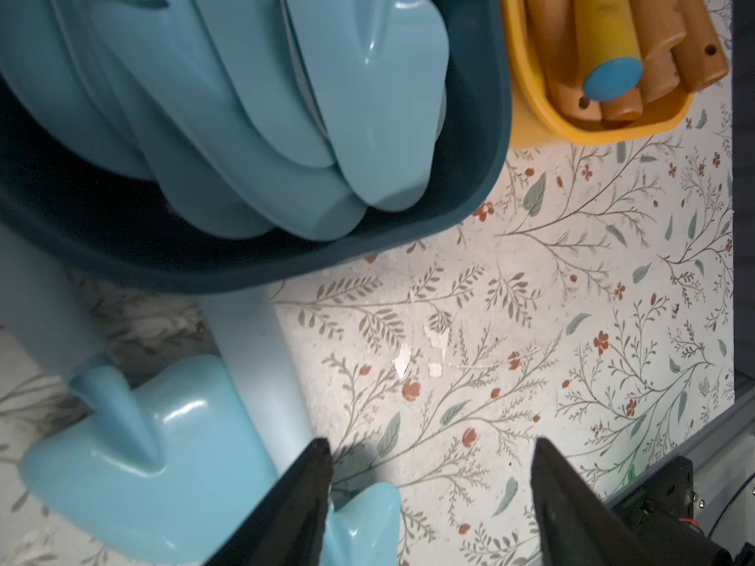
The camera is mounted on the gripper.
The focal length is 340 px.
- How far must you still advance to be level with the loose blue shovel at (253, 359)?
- 2.1 in.
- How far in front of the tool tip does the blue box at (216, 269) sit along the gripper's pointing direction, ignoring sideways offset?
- 1.1 in.
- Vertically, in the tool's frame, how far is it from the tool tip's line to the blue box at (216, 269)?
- Up 1.6 in.
